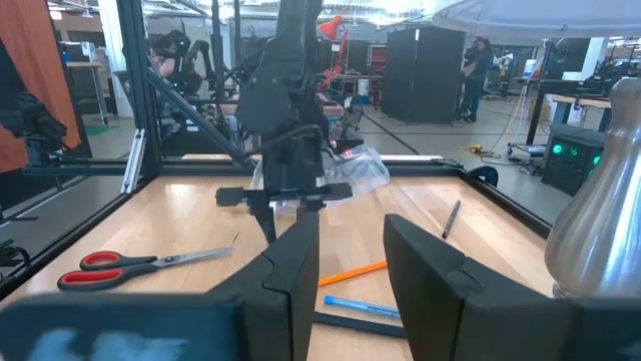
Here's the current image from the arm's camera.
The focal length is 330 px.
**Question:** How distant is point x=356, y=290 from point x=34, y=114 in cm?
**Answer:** Approx. 76.6 centimeters.

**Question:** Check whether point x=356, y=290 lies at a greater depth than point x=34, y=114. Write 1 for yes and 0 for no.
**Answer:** 0

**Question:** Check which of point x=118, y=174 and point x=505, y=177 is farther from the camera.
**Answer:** Point x=505, y=177.

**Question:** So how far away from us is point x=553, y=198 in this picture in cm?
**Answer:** Approx. 297.2 centimeters.

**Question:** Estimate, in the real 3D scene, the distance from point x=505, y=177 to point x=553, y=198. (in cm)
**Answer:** Approx. 55.3 centimeters.

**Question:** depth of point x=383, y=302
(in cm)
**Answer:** Approx. 36.4 centimeters.

